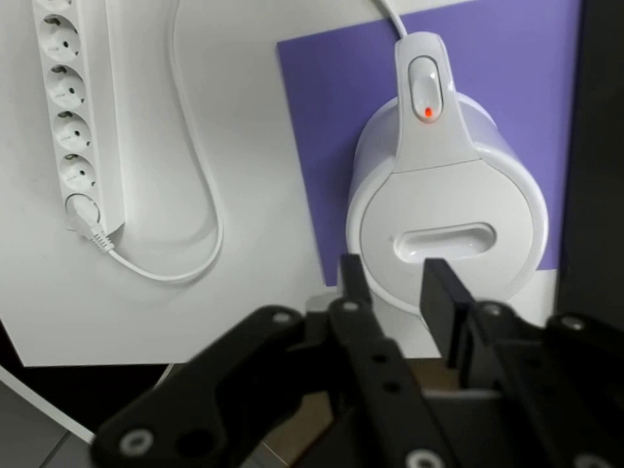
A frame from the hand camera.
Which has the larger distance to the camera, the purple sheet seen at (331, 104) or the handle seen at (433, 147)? The purple sheet.
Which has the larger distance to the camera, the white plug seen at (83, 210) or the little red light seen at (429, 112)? The white plug.
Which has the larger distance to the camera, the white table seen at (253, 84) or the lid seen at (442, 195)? The white table.
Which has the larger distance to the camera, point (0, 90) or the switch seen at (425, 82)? Point (0, 90).
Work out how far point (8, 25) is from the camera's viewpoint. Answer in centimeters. Its depth is about 47.0 centimeters.
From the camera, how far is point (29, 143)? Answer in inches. Looks like 20.5 inches.
